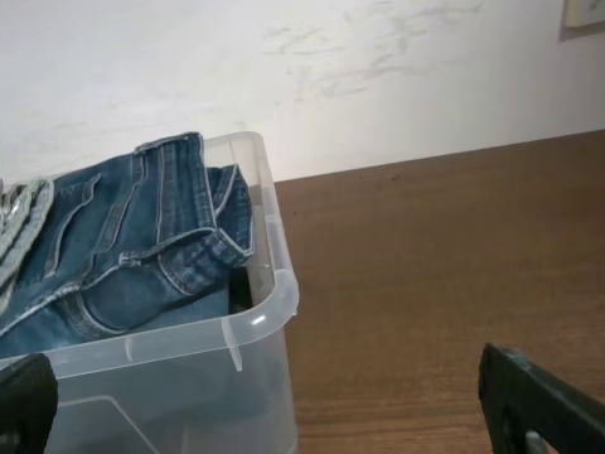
Q: Give the along-axis distance from the fingertip plane to the container located at x=266, y=303.
A) 13.1 centimetres
B) 39.1 centimetres
C) 22.7 centimetres
D) 7.6 centimetres
A: D)
Q: Find the left/right offset of the container located at x=266, y=303 relative to the tips of the gripper. [centimeters]
A: 0.7 centimetres right
